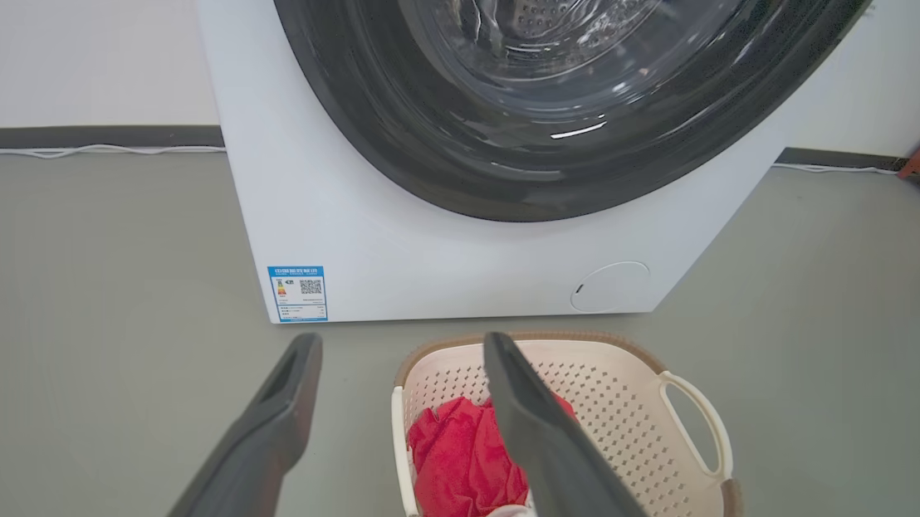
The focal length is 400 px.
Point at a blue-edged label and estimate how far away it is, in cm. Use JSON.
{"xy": [297, 281], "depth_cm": 49.8}
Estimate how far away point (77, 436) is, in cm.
46.6
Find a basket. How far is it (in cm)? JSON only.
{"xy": [596, 368], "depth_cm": 45.5}
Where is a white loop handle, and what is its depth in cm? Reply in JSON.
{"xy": [726, 460], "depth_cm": 34.2}
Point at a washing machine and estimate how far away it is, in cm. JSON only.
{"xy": [504, 153], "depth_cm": 37.3}
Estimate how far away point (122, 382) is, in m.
0.52
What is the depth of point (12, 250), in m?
0.66
